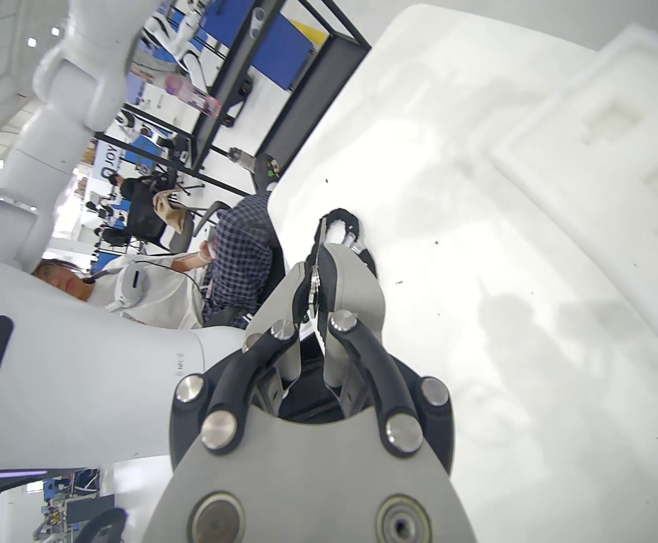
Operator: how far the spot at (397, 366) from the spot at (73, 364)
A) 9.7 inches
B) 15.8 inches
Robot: B) 15.8 inches
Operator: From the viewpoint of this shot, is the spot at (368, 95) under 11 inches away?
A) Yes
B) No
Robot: B) No
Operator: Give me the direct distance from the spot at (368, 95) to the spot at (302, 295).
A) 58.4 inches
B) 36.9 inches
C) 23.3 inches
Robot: C) 23.3 inches
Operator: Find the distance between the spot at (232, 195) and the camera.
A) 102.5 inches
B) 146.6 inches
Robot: A) 102.5 inches
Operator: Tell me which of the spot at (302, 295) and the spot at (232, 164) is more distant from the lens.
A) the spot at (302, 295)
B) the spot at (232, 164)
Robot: B) the spot at (232, 164)
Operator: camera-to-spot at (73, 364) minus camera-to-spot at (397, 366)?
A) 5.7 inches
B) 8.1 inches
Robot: B) 8.1 inches
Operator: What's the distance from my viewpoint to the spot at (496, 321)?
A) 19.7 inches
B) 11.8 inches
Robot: B) 11.8 inches
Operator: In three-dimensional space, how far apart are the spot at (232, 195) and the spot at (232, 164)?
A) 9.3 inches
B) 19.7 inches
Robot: B) 19.7 inches
